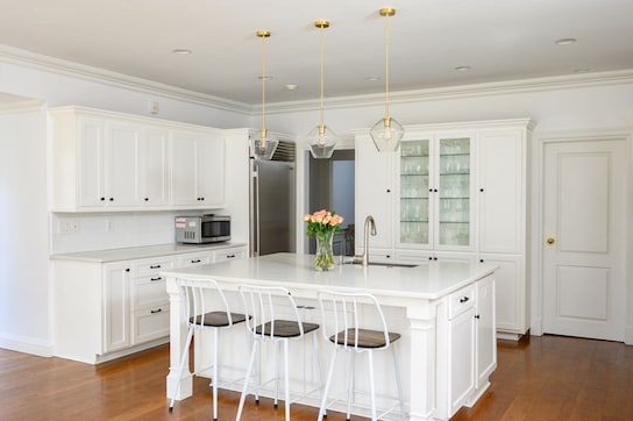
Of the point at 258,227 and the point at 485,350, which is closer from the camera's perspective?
the point at 485,350

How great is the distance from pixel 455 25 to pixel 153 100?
3307 millimetres

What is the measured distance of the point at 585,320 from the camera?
5928 mm

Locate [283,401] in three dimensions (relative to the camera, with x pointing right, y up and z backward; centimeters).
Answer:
(-21, -124, -394)

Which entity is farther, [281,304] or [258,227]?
[258,227]

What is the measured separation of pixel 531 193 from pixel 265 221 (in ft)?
9.23

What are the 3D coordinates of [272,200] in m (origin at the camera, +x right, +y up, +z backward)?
(-0.50, 0.11, -6.97)

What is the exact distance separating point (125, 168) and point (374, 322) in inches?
114

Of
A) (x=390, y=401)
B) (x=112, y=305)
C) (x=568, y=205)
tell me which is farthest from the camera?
(x=568, y=205)

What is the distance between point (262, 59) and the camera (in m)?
5.09

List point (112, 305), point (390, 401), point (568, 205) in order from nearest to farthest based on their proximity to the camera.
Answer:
point (390, 401)
point (112, 305)
point (568, 205)

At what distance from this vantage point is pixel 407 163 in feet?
20.4

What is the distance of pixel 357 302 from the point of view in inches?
138

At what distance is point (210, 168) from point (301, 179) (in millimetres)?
1307

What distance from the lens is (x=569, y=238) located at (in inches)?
236

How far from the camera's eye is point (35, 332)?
5197mm

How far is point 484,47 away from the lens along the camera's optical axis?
4699 mm

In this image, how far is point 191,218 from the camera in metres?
6.16

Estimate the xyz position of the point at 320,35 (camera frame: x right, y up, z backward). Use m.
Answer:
(0.03, 1.25, -4.35)

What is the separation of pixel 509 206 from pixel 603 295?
1.26 meters

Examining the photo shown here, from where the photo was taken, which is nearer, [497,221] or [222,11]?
[222,11]

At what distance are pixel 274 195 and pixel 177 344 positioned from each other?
3.16m

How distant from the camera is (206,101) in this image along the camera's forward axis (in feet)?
22.4
